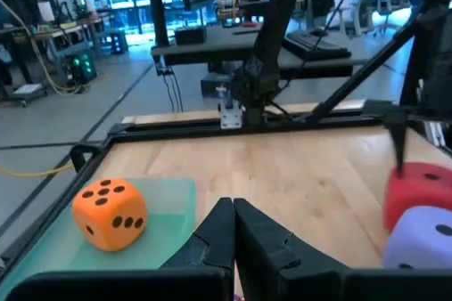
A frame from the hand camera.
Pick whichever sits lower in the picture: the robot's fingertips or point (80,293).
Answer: In the picture, point (80,293) appears lower than the robot's fingertips.
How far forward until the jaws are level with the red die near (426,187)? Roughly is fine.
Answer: Approximately 0.23 m.
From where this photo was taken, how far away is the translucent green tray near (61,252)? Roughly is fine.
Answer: It's roughly 0.40 m from the lens.
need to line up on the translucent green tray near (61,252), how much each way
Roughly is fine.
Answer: Move 0.21 m to the left and 0.20 m down to align with the translucent green tray near (61,252).
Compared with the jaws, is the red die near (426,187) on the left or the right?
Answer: Looks like right.
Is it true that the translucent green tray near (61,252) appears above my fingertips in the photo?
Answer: No.
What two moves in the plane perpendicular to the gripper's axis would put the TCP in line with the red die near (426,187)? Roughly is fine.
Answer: Aligning the claw with the red die near (426,187) in the gripper's own frame takes 0.26 m to the right and 0.10 m down.
